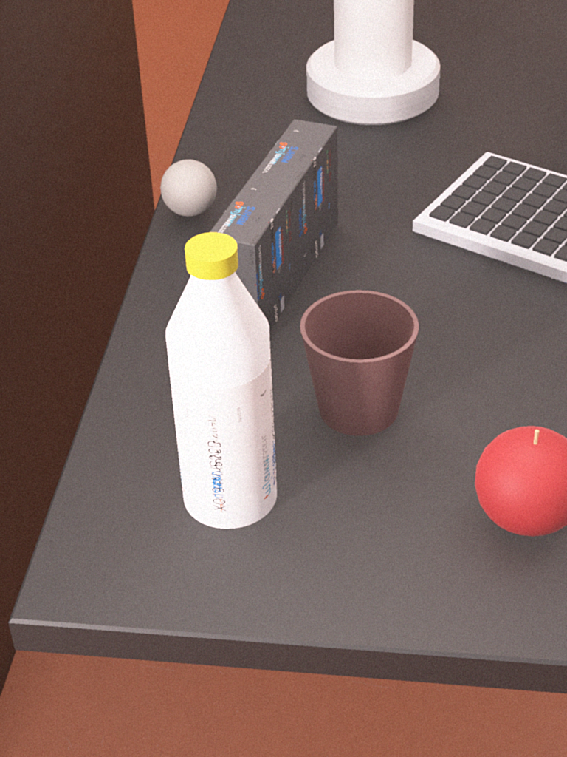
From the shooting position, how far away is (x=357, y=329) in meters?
0.966

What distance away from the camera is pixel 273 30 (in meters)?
1.445

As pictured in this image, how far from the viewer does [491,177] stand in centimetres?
117.8

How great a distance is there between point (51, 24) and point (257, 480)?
1.160 metres

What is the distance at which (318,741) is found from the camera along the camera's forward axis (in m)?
1.716

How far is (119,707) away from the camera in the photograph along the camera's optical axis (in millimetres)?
1765

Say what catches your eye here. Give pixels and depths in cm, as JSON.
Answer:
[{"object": "box", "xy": [285, 214], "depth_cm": 101.9}, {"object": "cup", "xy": [359, 335], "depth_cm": 96.9}]

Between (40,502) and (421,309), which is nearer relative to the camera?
(421,309)

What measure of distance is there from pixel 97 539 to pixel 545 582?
0.286 m

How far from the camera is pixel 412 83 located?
50.07 inches

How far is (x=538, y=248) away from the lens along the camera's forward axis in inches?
42.88

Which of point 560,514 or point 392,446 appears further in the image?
point 392,446

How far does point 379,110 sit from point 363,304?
372 mm

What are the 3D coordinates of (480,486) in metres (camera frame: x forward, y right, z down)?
(0.854, 0.124, 0.067)

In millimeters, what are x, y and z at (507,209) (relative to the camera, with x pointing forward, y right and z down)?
(1134, 187, -141)

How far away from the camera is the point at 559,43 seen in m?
1.401

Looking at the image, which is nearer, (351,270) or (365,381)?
(365,381)

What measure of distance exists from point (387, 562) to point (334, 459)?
101 millimetres
